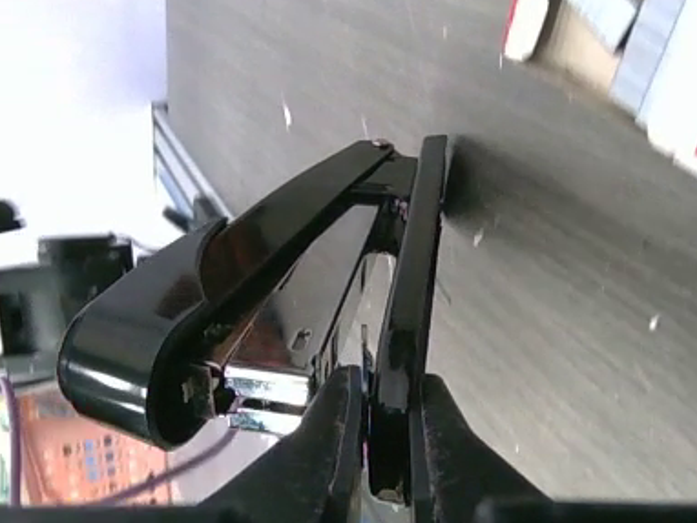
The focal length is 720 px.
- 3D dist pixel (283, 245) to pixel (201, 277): 26 millimetres
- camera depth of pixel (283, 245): 179 millimetres
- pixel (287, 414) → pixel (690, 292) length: 97 millimetres
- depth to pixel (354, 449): 100 millimetres
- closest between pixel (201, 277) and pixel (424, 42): Pixel (201, 277)
